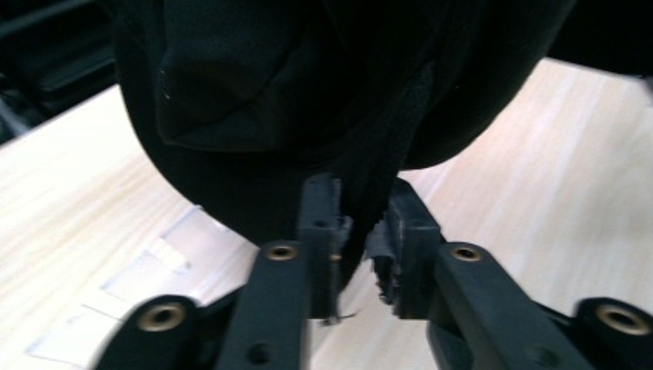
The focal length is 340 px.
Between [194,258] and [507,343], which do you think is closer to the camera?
[507,343]

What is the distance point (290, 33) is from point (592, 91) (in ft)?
1.272

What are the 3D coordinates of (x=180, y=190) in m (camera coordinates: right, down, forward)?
(-0.088, 0.003, 0.202)

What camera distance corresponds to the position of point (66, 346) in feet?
0.753

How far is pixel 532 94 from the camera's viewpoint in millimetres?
364

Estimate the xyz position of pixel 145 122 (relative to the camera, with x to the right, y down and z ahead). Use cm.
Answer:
(-10.2, -3.5, 18.8)

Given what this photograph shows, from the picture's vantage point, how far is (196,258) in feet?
0.868

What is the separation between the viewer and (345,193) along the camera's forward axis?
0.329ft

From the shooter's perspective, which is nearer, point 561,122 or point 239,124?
point 239,124

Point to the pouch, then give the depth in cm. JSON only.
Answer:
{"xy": [362, 191], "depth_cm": 9.3}

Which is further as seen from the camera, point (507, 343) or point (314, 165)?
point (314, 165)

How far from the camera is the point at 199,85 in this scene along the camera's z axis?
138 millimetres

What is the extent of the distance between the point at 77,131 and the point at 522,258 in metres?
0.472

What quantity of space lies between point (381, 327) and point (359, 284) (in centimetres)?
3.3

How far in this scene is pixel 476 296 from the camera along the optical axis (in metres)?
0.060

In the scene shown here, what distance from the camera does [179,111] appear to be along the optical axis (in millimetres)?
151

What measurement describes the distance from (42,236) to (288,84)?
0.299 meters

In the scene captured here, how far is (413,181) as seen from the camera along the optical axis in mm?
298
